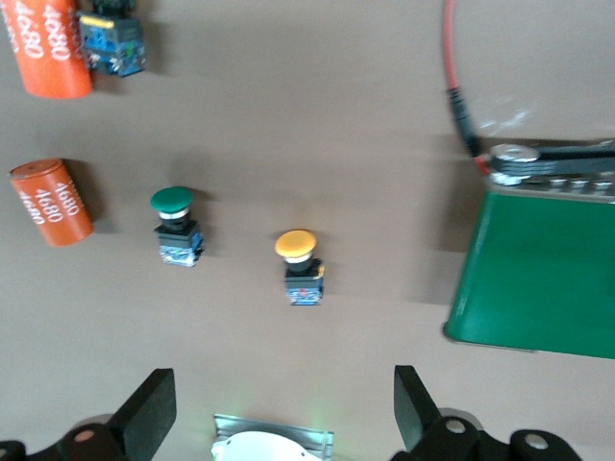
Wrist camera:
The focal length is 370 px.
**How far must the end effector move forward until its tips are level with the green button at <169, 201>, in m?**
0.197 m.

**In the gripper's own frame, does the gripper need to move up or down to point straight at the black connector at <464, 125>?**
Up.

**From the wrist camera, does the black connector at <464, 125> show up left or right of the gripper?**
Right.

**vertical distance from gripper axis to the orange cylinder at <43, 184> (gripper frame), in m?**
0.093 m up.

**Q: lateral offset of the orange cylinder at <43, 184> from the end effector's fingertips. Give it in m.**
0.243 m left.

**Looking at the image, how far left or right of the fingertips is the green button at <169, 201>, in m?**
0.124 m left.

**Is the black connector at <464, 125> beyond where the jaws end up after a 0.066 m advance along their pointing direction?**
Yes.

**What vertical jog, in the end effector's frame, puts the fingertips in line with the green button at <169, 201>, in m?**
0.077 m up.

